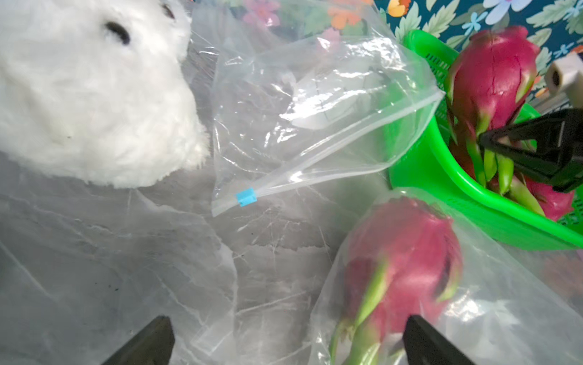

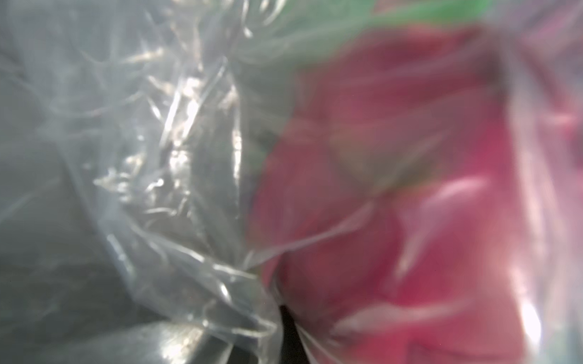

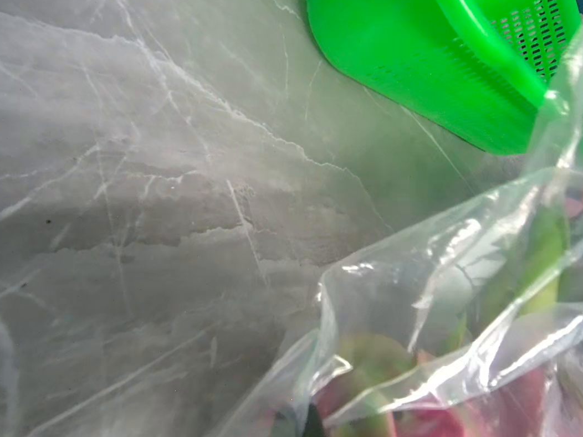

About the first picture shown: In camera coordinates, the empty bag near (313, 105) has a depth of 20 cm.
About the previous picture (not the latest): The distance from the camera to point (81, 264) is 6 cm.
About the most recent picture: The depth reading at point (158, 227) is 15 cm.
